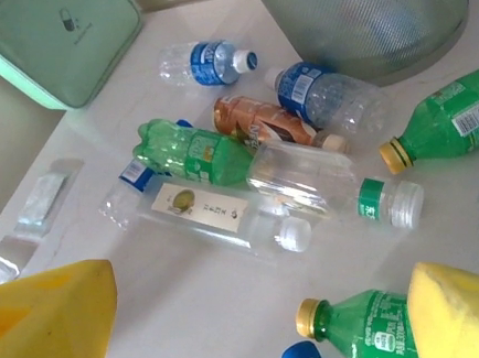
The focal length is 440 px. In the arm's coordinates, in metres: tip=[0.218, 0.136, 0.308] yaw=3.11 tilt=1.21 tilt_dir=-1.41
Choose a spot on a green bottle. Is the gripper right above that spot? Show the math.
Green bottle: pixel (374, 338)
Spot straight below the gripper: below the image
Error right in the image ≈ -0.032 m
Error up in the image ≈ 0.046 m
Image right, in the arm's axes = (cos(yaw), sin(yaw)) = (cos(3.11), sin(3.11)) = (-1.000, 0.032)
Image up, in the arm's axes = (-sin(yaw), cos(yaw)) = (-0.032, -1.000)
Move = error right · image right + error up · image up = -0.032 · (-1.000, 0.032) + 0.046 · (-0.032, -1.000) = (0.031, -0.047) m
Goal = tip + move = (0.218, 0.136) + (0.031, -0.047) = (0.249, 0.089) m
Distance to move = √(0.031² + (-0.047)²) = 0.056 m
Lined up (within 0.02 m)? 0.056 ≥ 0.02, so no
